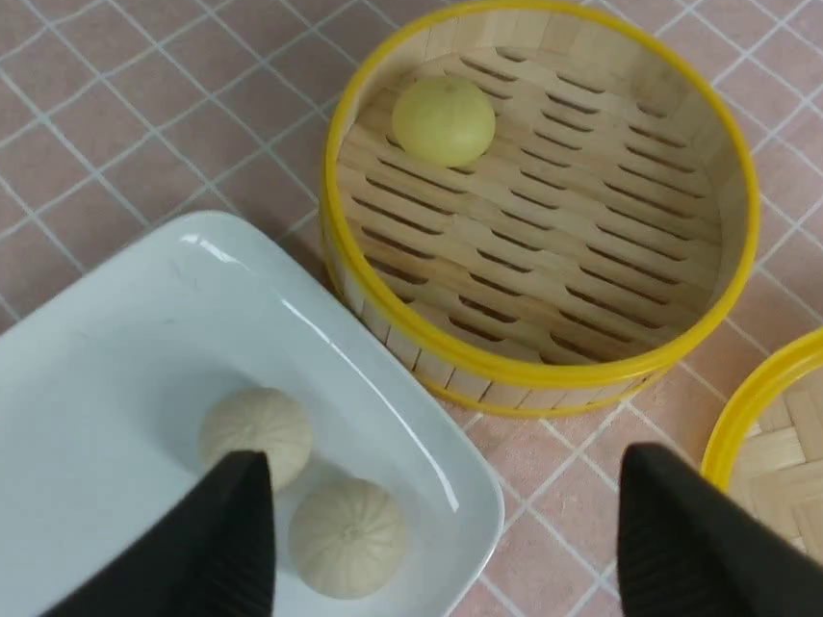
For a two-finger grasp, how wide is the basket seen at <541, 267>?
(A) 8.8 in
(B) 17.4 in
(A)
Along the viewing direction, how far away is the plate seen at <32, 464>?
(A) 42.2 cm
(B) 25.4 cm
(A)
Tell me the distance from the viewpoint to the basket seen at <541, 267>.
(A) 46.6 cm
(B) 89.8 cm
(A)
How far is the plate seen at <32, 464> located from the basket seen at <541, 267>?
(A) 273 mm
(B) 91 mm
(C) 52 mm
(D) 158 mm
(A)
